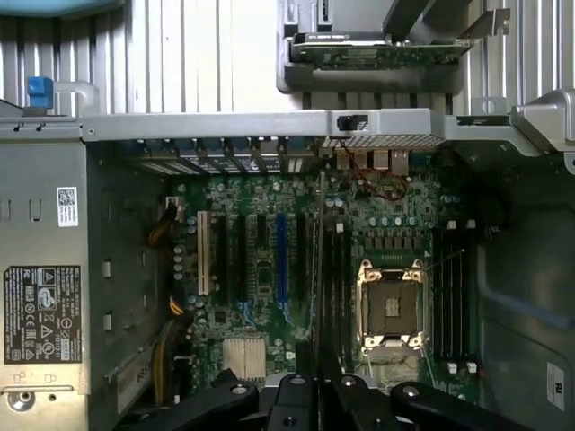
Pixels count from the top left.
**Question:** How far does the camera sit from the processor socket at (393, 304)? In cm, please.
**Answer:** Around 37.5 cm.

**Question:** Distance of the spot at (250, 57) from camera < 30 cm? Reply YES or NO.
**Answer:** NO.

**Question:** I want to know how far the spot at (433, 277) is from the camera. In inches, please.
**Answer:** Close to 14.8 in.

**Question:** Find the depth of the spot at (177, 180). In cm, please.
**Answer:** Roughly 37.6 cm.

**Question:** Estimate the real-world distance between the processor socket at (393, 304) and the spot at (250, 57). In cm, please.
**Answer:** It's about 31.3 cm.

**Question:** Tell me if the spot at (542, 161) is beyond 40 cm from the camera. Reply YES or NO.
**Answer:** NO.

